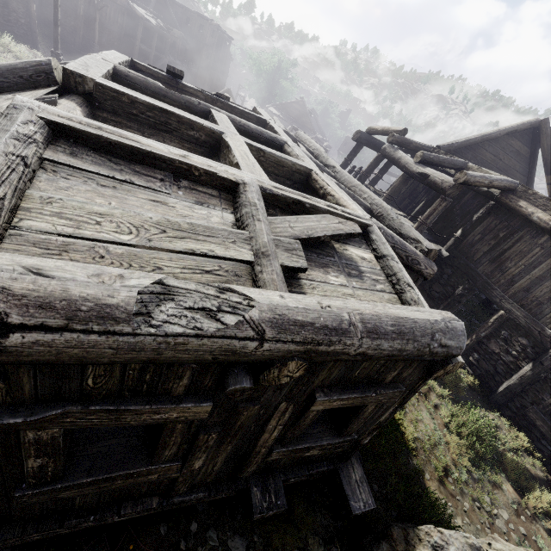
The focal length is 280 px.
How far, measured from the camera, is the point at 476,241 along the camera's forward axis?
10.2 m

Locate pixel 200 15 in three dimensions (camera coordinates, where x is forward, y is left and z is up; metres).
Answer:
(40.12, 10.97, 37.93)

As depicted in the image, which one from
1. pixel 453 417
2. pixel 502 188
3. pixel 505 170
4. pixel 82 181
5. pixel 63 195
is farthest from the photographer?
pixel 505 170

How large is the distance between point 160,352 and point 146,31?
46454 millimetres

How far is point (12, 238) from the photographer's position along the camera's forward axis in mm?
1889

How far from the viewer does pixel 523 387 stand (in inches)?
320

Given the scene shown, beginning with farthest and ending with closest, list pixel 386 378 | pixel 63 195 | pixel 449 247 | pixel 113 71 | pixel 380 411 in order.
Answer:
pixel 449 247
pixel 113 71
pixel 380 411
pixel 386 378
pixel 63 195

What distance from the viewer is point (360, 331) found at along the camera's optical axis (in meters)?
2.34

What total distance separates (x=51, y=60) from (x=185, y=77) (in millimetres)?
45229

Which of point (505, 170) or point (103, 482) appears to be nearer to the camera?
point (103, 482)

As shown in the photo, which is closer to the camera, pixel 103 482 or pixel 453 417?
pixel 103 482

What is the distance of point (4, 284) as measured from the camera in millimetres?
1333

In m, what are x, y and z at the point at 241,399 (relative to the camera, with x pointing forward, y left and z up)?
(2.49, 0.31, -1.12)

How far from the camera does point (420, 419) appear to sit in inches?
270

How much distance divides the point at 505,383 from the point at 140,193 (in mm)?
11054

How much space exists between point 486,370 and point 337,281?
29.4 ft

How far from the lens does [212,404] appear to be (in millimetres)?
2238

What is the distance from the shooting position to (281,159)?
5.88 meters

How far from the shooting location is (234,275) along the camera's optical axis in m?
2.55

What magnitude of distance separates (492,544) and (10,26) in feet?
114

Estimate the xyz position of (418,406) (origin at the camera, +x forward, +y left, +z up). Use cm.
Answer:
(719, -374, -343)

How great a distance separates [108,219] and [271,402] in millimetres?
2211
